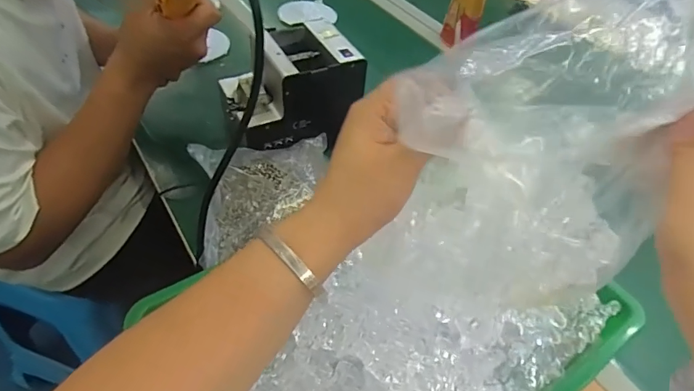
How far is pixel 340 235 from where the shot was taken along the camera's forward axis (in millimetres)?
254

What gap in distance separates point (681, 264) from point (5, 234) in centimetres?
56.1

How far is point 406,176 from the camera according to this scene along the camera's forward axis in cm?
25.8

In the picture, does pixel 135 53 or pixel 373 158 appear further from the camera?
pixel 135 53

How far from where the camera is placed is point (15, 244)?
45.8 cm

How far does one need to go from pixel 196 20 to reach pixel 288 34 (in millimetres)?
182

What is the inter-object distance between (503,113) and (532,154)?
0.032 m

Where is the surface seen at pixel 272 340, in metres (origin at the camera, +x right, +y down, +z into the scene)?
(-0.043, 0.084, 0.249)

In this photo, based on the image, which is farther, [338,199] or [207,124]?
[207,124]

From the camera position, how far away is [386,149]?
252mm

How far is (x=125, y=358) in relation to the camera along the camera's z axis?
0.758ft

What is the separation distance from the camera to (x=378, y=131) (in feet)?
0.818

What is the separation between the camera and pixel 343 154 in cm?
25.1

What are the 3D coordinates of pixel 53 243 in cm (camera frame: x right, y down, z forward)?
(-35.4, 5.7, 52.3)

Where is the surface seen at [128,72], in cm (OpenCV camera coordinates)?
(-23.8, -13.4, 47.0)

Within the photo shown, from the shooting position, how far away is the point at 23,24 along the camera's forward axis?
18.01 inches

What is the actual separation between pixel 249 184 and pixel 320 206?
308mm

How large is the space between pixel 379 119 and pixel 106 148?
371mm

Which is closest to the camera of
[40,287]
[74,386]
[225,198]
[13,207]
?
[74,386]

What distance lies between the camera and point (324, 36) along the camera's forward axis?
0.598 metres

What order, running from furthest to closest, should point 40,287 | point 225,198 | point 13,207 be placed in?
1. point 40,287
2. point 225,198
3. point 13,207

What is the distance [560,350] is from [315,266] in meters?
0.306

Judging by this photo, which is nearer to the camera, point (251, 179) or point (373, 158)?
point (373, 158)
